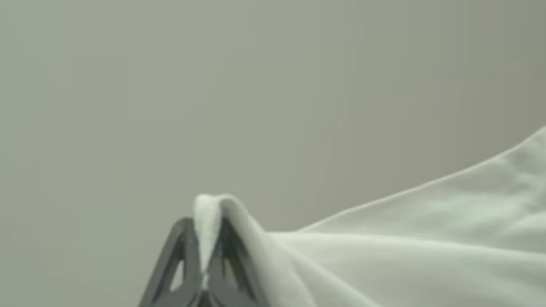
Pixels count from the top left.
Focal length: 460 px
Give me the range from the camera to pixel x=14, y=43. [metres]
0.30
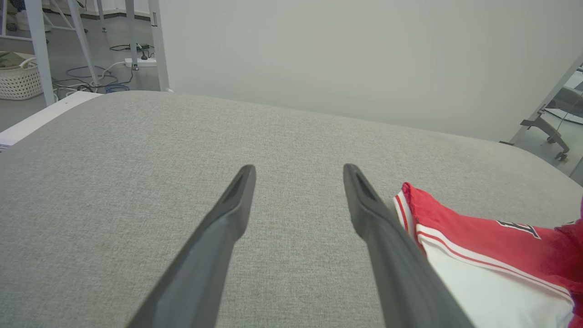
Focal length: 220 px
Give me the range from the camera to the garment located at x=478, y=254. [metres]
0.23
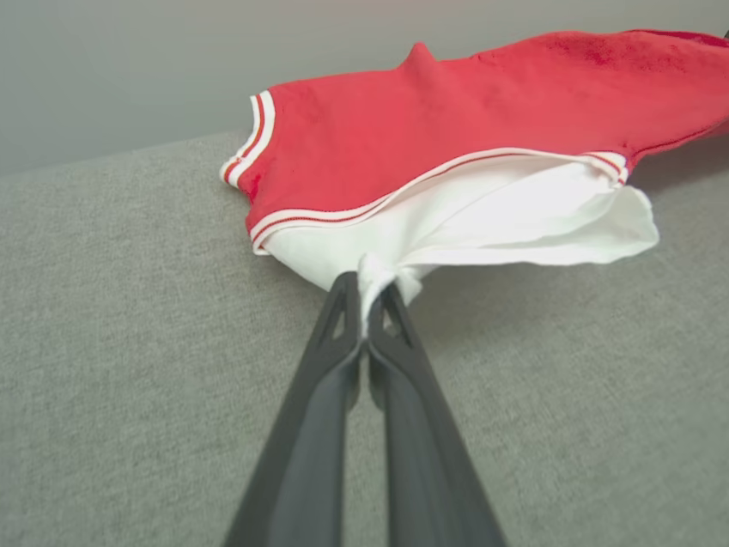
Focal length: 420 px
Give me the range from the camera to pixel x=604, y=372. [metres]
0.17
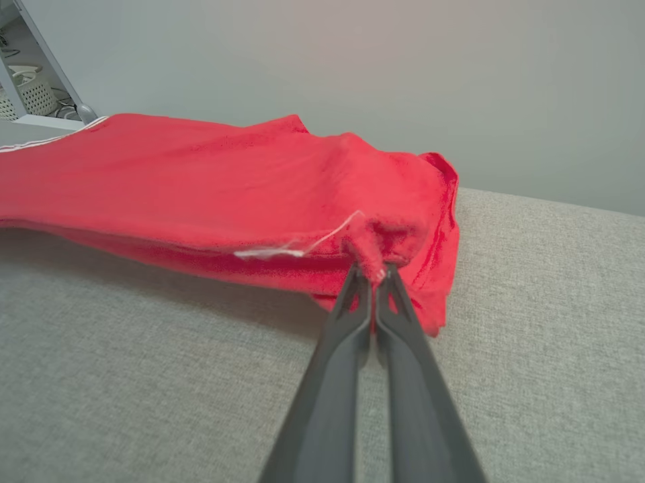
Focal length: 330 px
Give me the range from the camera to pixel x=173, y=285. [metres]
0.21
